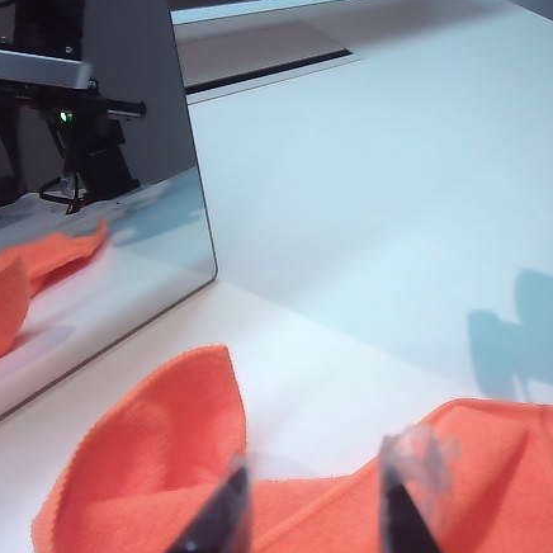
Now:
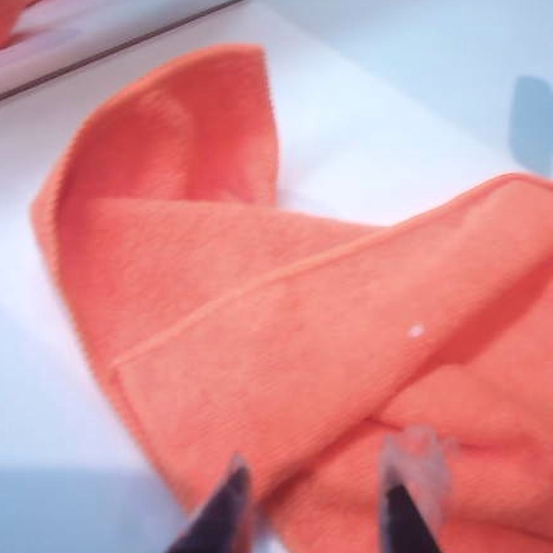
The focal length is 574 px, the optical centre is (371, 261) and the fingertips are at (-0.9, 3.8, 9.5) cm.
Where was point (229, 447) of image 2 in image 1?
out of view
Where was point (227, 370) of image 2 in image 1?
out of view
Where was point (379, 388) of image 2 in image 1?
out of view
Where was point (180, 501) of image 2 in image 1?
out of view
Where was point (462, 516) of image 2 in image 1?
out of view
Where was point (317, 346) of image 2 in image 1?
out of view
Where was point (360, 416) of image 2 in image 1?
out of view
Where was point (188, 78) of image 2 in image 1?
[165, 382]
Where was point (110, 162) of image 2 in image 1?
[101, 470]
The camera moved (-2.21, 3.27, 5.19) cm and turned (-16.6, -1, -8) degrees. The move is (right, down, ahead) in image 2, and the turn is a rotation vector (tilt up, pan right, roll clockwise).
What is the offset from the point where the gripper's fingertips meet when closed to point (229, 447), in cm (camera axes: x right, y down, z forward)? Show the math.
Same point in image 1: out of view, so can't triangulate
Depth by eye: about 17.3 cm
Right of the camera = (x - centre x) * depth / focal length = (229 - 371) * 17.3 / 574 = -4.3 cm
Down from the camera = (y - centre y) * depth / focal length = (447 - 261) * 17.3 / 574 = 5.6 cm
Offset = (right, down, depth) - fingertips = (-4.3, 5.6, 17.3) - (-0.9, 3.8, 9.5) = (-3.4, 1.8, 7.8) cm
Would the fingertips close on that exact spot? no
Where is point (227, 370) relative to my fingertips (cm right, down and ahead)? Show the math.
Same point in image 1: out of view, so can't triangulate
Depth by eye: about 18.4 cm
Right of the camera = (x - centre x) * depth / focal length = (227 - 371) * 18.4 / 574 = -4.6 cm
Down from the camera = (y - centre y) * depth / focal length = (370 - 261) * 18.4 / 574 = 3.5 cm
Offset = (right, down, depth) - fingertips = (-4.6, 3.5, 18.4) - (-0.9, 3.8, 9.5) = (-3.7, -0.3, 8.9) cm
Would the fingertips close on that exact spot? no
